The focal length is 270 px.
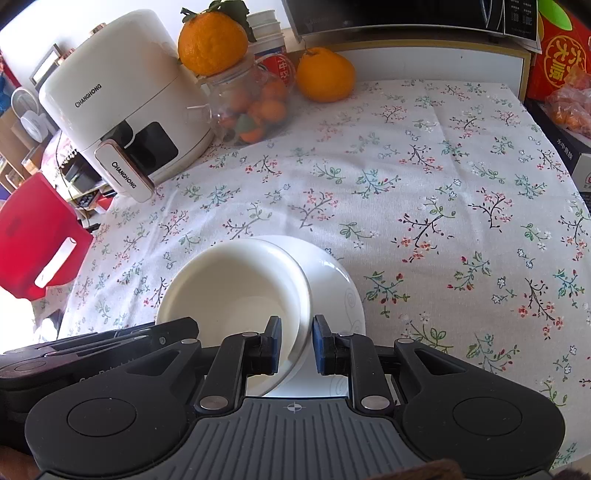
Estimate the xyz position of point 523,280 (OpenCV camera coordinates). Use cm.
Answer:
(21.1, 2.2, 18.9)

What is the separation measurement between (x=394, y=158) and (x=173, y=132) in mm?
321

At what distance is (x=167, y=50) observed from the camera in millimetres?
306

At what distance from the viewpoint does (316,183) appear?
0.314 m

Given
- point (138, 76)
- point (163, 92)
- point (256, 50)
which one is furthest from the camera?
point (256, 50)

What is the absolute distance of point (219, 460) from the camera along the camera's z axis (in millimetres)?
39

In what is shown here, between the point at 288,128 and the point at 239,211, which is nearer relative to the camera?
the point at 239,211

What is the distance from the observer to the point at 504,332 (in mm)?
175

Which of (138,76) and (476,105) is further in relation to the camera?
(476,105)

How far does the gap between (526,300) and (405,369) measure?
0.204 metres

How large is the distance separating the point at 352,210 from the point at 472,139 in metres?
0.210

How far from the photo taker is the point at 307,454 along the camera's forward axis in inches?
1.64

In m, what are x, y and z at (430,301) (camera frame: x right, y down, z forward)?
(0.113, 0.039, 0.211)

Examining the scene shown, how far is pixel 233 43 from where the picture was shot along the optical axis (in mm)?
270

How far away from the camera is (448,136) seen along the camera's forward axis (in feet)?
0.990

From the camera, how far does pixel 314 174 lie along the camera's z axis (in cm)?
32.6

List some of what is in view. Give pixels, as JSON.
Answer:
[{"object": "red stool", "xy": [33, 240]}, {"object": "plate", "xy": [332, 280]}]

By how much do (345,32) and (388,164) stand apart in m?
0.350
